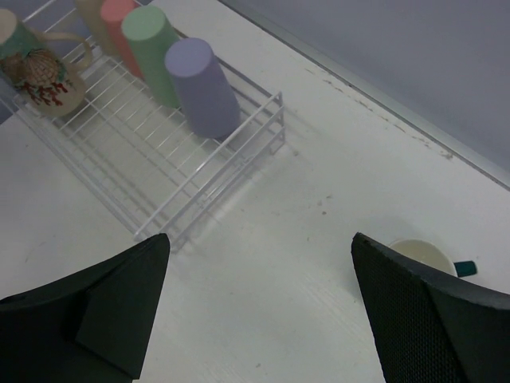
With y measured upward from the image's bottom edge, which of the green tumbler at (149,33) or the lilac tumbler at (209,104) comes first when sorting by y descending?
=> the green tumbler
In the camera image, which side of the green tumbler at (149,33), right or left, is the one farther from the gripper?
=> left
